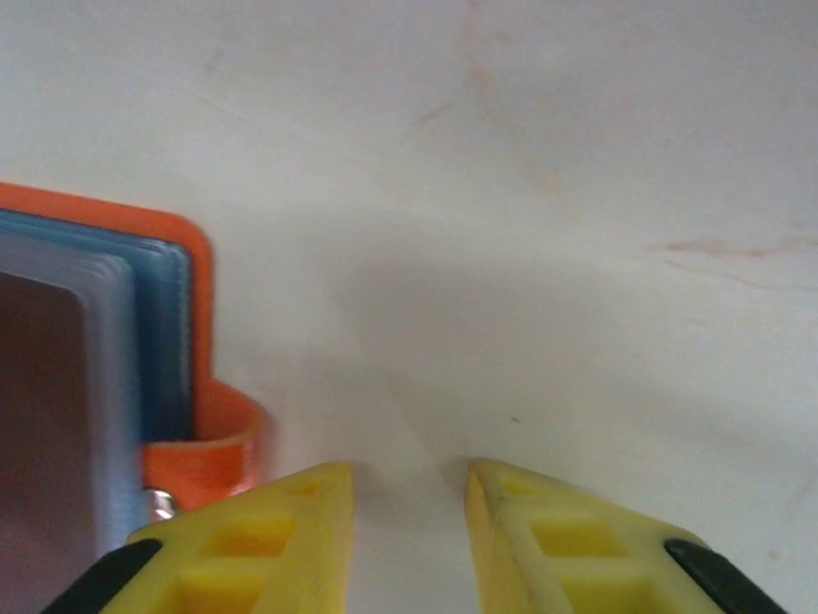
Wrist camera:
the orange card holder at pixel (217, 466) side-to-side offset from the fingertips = 3.5cm left
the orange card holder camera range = 8.8cm
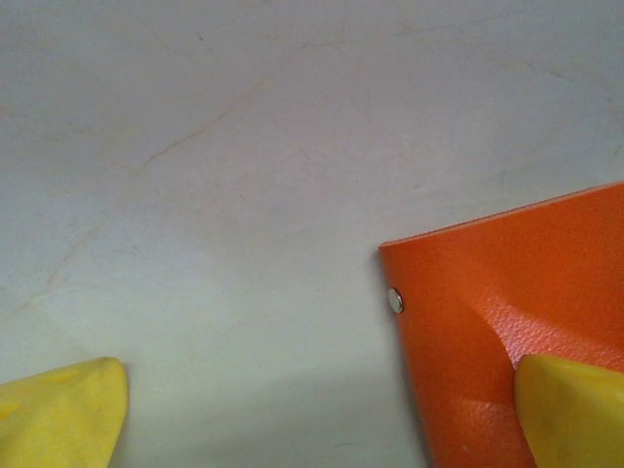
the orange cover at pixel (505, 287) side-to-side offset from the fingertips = 4.5cm right
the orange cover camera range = 9.2cm
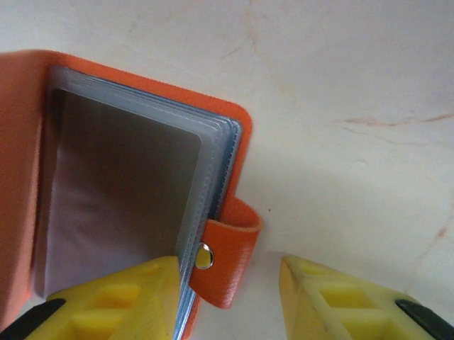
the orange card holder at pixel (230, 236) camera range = 9.2cm
